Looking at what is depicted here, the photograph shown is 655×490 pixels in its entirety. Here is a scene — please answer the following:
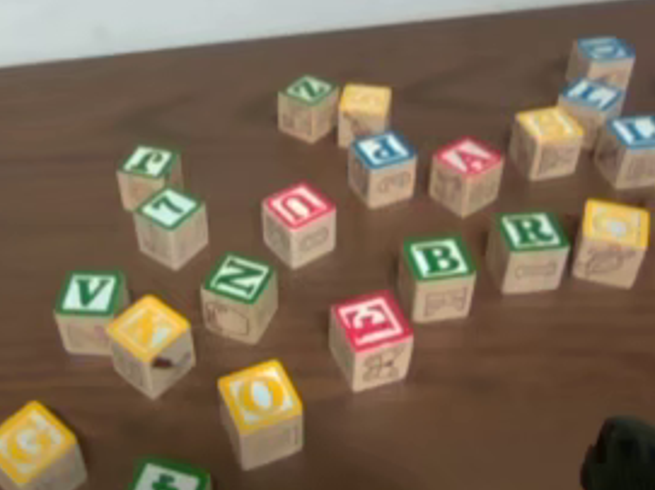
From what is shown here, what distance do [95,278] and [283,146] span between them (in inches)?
6.99

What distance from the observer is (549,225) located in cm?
42.4

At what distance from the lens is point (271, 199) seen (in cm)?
43.3

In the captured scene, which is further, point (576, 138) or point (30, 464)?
point (576, 138)

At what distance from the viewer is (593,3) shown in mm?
658

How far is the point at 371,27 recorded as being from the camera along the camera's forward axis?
63.1cm

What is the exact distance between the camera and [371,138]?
1.557ft

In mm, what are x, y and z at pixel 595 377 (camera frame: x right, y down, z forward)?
(121, 60, 393)

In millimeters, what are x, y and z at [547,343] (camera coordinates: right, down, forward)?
(103, 47, 406)

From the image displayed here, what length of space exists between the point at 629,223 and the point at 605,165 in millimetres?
81

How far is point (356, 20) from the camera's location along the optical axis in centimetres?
63.0

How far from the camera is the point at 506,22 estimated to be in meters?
0.64

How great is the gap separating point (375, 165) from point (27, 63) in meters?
0.32

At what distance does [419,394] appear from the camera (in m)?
0.38

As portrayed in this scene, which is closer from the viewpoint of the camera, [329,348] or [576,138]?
[329,348]

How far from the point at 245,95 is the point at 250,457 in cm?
29.7

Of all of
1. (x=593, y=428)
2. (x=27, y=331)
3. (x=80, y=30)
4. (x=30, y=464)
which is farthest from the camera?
(x=80, y=30)

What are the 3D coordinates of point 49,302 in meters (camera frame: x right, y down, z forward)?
(-0.151, 0.032, 0.413)

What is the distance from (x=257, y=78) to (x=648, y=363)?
32.1 cm

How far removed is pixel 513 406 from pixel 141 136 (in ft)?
0.97

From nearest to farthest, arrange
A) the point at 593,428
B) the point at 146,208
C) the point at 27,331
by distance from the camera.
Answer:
1. the point at 593,428
2. the point at 27,331
3. the point at 146,208

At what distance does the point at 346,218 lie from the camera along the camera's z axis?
467 mm

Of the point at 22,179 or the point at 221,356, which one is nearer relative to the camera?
the point at 221,356
